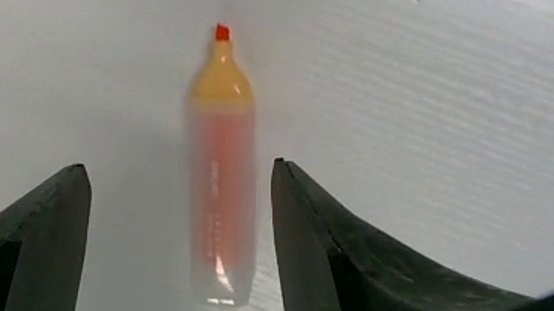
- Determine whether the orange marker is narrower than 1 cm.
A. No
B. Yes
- A.
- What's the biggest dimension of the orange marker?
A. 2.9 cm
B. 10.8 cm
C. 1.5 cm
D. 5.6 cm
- B.
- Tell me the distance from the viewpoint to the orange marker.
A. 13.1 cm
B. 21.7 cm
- B.
